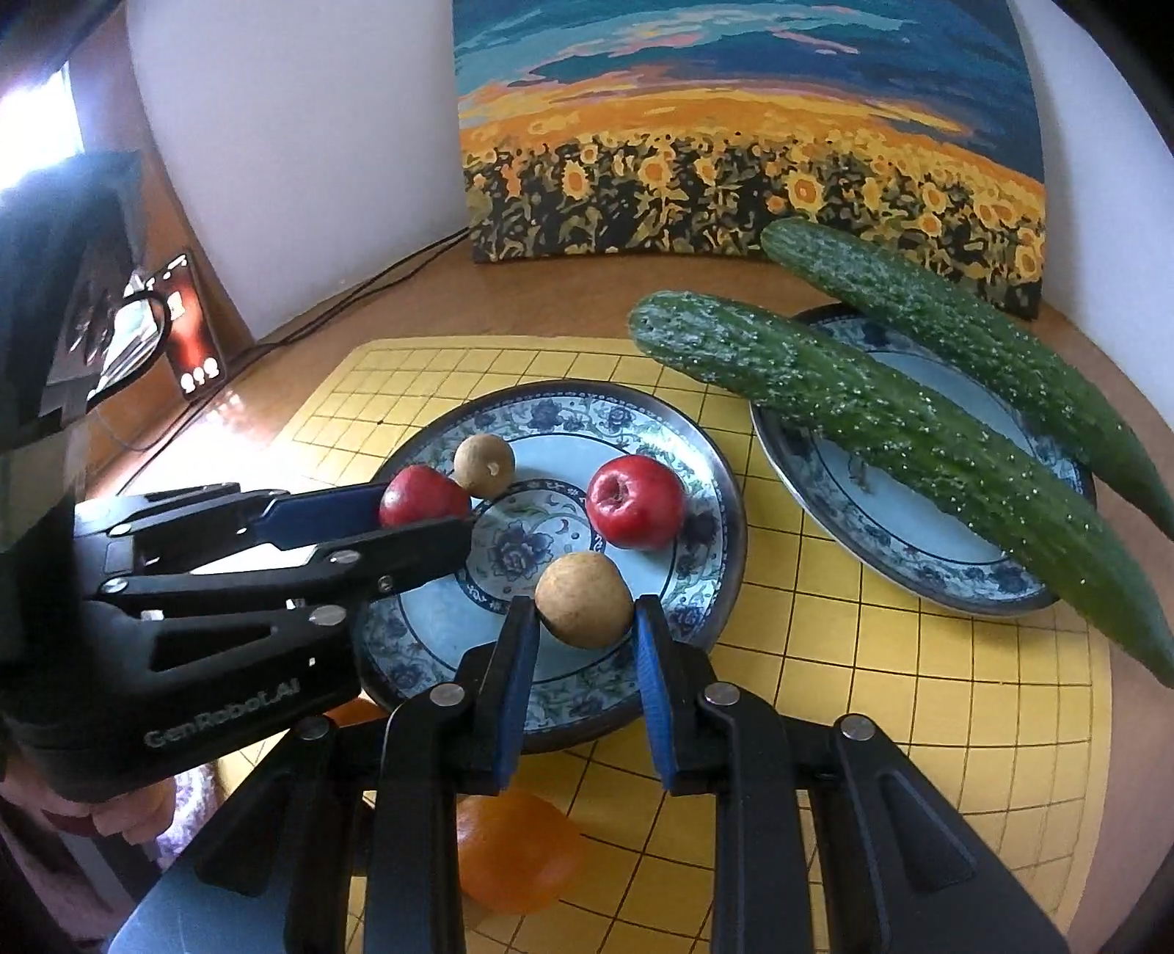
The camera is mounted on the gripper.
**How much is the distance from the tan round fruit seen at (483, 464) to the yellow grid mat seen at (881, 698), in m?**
0.157 meters

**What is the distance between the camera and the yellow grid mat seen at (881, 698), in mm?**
106 millimeters

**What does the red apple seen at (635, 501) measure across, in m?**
0.030 meters

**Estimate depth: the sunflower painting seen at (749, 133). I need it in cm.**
22.9 centimeters

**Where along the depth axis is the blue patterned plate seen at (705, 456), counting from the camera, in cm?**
15.6 centimeters

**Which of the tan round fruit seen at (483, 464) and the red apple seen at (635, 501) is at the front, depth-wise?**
the red apple

